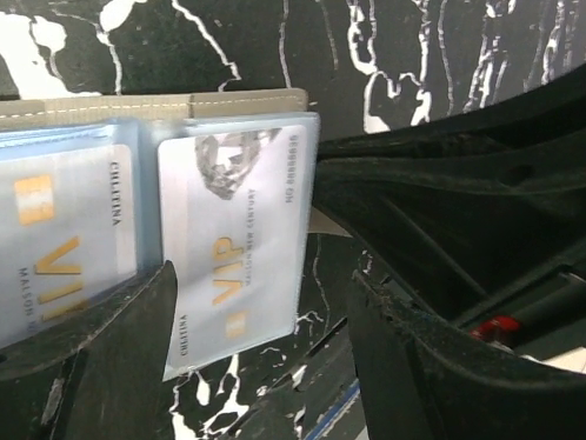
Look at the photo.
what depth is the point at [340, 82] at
About 7.9 inches
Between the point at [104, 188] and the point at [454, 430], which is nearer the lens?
The point at [454, 430]
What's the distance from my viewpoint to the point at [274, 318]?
About 7.3 inches
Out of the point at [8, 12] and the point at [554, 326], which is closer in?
The point at [8, 12]
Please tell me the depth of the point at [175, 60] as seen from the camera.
About 5.4 inches
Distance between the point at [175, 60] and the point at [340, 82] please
About 3.3 inches
